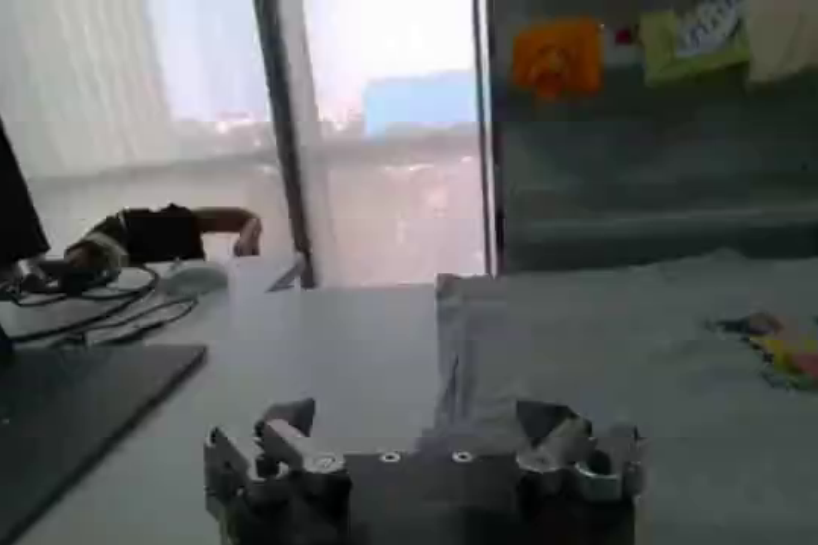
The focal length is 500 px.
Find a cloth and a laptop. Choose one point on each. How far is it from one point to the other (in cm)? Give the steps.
Cloth: at (559, 46), depth: about 103.2 cm
Laptop: at (15, 416), depth: about 42.8 cm
Gap in the image plane: about 91.1 cm
Depth gap = 103.2 - 42.8 = 60.4 cm
Straight-line distance = sqrt(gap in the image plane^2 + depth gap^2) = sqrt(91.1^2 + 60.4^2) = 109.3 cm
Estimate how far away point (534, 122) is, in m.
1.444
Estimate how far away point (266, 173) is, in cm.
188.4
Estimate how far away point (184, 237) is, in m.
1.726
